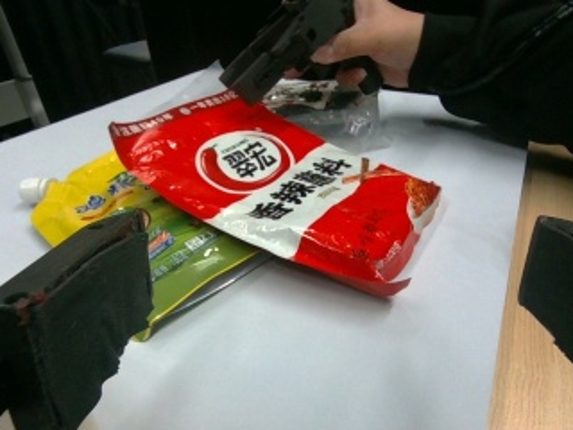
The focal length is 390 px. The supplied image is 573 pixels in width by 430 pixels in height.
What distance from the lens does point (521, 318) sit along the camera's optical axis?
217 millimetres

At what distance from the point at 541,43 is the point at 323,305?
0.277 m

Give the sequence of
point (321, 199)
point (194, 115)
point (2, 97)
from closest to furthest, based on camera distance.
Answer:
1. point (321, 199)
2. point (194, 115)
3. point (2, 97)

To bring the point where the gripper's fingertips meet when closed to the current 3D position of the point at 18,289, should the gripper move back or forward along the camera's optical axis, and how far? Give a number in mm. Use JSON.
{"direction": "back", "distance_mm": 55}

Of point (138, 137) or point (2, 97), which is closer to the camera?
point (138, 137)

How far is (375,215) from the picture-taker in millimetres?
243

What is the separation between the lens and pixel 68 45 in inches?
80.70

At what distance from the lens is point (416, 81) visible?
354 millimetres

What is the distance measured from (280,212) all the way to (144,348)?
0.109 metres

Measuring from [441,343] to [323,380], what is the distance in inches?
2.51

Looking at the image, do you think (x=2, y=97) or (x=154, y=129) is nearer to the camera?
(x=154, y=129)

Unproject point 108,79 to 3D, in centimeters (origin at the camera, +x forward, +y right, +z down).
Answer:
(227.8, -103.1, -78.4)

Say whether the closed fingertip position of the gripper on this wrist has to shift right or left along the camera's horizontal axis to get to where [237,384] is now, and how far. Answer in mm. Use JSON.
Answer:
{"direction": "left", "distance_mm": 36}

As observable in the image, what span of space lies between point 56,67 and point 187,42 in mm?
1249

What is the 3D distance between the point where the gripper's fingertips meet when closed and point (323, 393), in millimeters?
94

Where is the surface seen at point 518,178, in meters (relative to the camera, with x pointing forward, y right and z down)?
(0.323, 0.198, -0.031)

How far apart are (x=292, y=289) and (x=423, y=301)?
0.243ft

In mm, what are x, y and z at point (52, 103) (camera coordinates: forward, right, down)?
(2108, -1248, -599)

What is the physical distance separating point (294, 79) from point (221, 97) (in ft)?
0.518

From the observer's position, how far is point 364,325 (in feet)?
0.667

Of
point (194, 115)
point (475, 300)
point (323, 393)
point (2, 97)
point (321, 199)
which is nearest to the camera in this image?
point (323, 393)

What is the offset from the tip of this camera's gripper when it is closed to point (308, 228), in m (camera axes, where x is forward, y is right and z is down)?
(0.116, 0.000, 0.000)

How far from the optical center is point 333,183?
28.3 centimetres

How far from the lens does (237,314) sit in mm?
213

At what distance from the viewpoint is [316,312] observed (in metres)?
0.211

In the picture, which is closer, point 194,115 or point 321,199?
point 321,199

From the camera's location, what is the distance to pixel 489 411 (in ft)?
0.538
